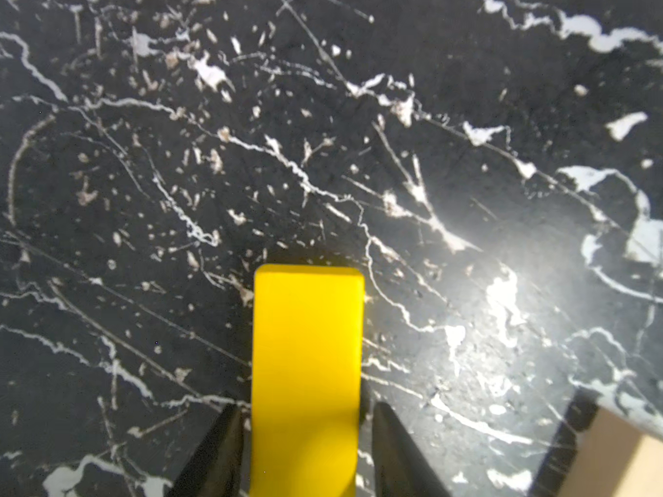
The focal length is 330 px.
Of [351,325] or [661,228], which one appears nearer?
[351,325]

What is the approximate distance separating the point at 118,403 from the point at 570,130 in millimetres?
158

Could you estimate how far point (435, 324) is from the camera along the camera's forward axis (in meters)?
0.10

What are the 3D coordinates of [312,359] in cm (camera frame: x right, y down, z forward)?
(-0.5, 2.6, 8.5)

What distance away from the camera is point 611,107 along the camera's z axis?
0.333 feet

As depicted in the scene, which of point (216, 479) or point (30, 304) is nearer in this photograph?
point (216, 479)

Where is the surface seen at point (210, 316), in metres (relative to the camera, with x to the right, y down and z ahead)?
(-0.037, 0.019, 0.099)

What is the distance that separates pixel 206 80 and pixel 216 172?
2.5cm

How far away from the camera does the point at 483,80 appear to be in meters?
0.10

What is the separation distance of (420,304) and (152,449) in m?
0.09

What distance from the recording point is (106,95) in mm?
92

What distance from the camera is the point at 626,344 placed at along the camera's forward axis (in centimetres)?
10.9

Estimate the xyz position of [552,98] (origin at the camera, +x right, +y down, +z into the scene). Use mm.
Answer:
(65, -42, 100)

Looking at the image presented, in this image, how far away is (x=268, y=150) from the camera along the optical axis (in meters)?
0.10

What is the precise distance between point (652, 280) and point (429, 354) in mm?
71

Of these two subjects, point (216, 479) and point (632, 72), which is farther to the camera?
point (632, 72)

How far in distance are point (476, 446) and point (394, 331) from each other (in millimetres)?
43

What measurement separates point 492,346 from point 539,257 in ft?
0.10

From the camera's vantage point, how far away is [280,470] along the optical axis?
0.284 ft

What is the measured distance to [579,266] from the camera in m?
0.10

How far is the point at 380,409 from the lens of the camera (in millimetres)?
91
